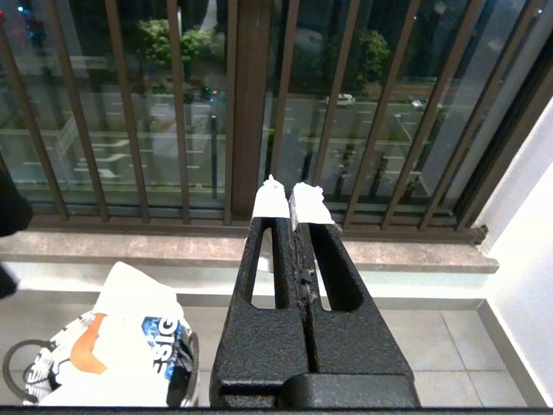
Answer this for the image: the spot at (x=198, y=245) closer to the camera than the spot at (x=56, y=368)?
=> No.
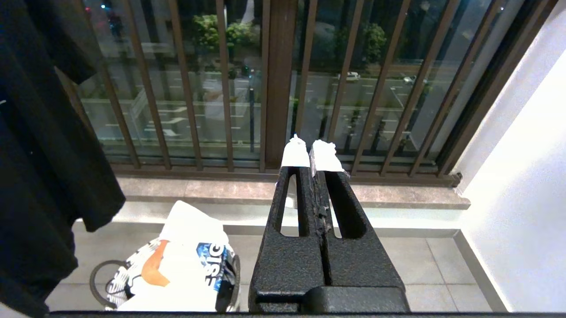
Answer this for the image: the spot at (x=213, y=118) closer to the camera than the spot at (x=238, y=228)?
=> Yes.
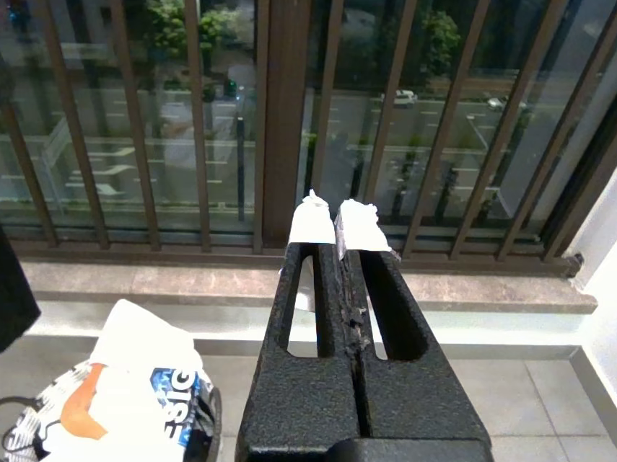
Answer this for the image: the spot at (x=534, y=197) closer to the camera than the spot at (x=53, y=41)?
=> No.
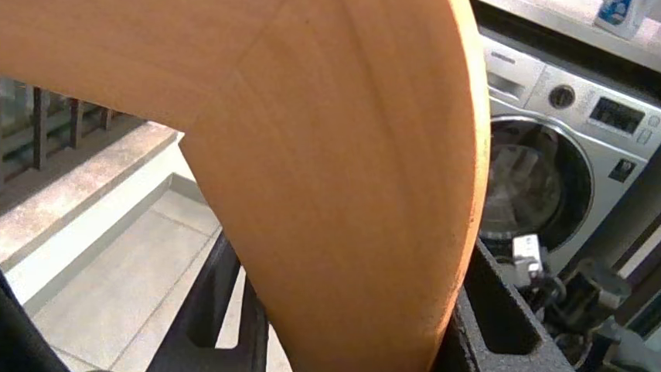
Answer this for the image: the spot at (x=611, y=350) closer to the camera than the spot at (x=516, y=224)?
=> Yes.
